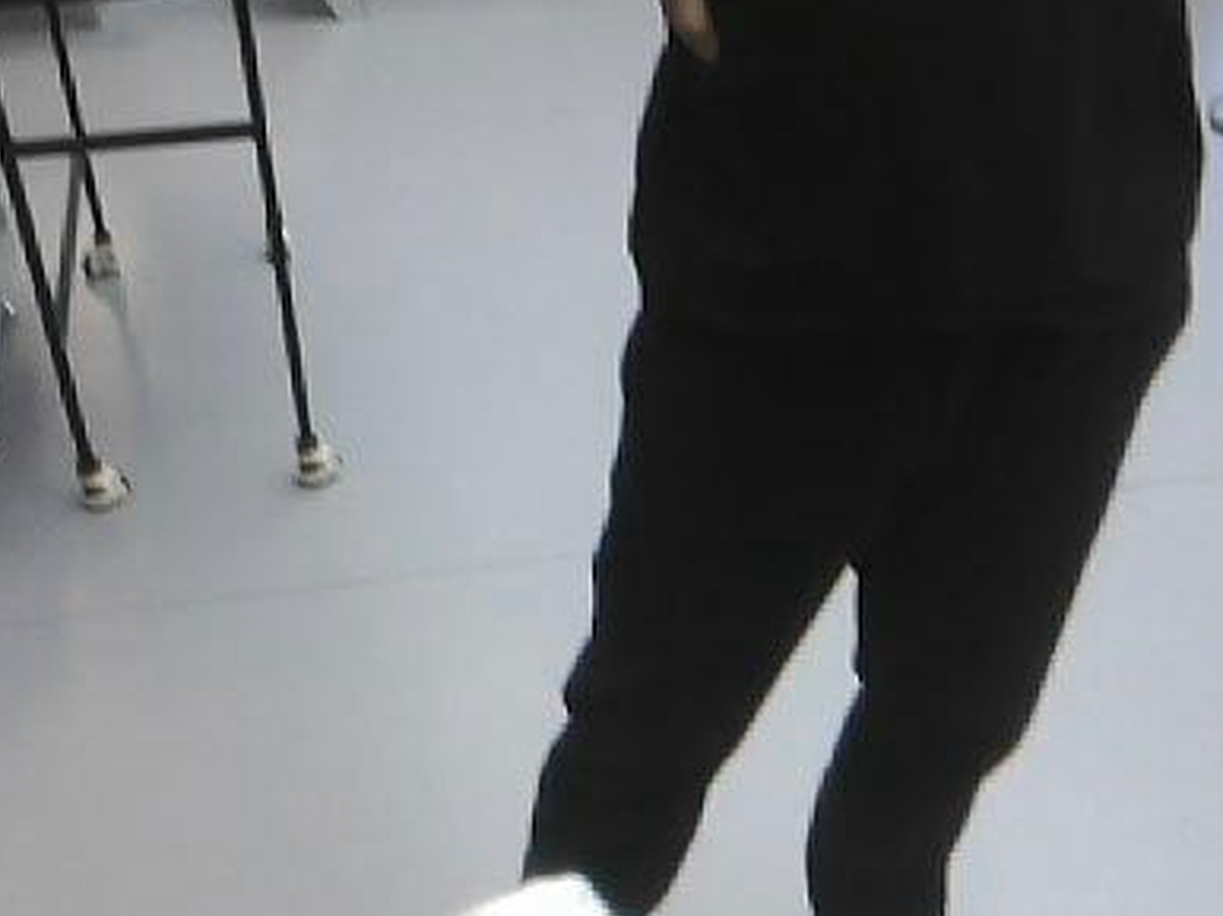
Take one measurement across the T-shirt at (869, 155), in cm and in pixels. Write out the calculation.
Real size ≈ 41.4 cm
Edge pixels: (641, 155), (1199, 155)
Size in the image = 1199 − 641 = 558 px
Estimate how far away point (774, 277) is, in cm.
105.4
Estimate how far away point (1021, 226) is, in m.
1.066
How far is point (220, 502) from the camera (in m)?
2.754
